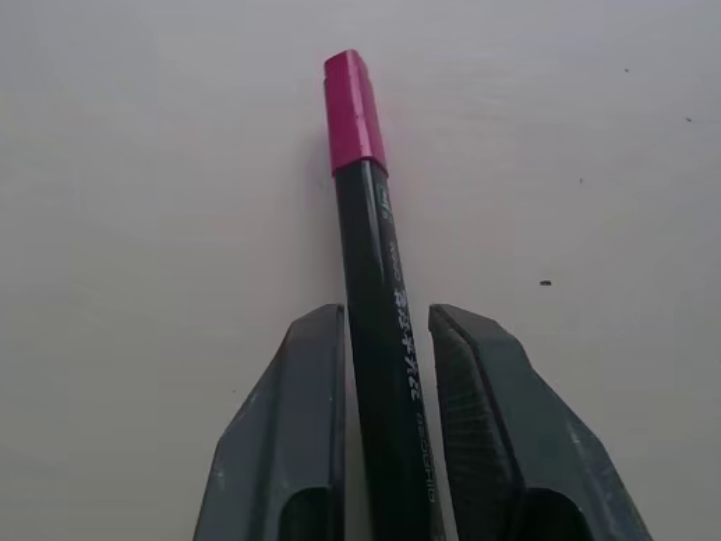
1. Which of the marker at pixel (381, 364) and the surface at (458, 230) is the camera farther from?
The surface at (458, 230).
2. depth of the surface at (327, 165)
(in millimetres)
About 126 millimetres.
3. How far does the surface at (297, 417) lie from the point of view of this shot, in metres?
About 0.066 metres.
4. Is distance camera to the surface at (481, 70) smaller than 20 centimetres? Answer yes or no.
Yes.
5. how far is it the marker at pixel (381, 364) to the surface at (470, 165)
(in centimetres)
About 5.3 centimetres.
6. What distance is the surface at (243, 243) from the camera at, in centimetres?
About 11.9 centimetres.
